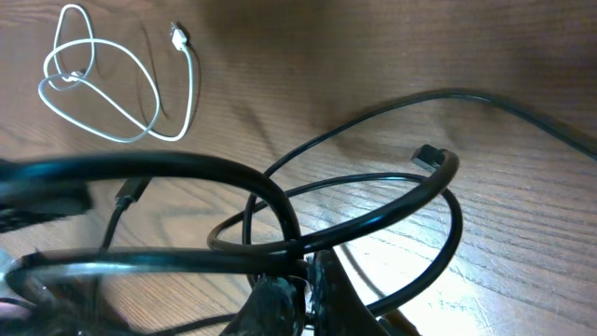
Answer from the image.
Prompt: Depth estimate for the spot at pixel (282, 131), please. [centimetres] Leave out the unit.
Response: 22.7

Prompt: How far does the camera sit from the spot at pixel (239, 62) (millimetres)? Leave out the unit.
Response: 245

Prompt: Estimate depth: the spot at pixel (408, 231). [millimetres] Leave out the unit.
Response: 183

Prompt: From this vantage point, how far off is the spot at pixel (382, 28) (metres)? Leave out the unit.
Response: 0.182

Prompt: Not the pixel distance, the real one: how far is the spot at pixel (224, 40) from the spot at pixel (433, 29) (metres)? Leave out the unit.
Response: 0.163

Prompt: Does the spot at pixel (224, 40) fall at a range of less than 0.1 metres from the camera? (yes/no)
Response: no

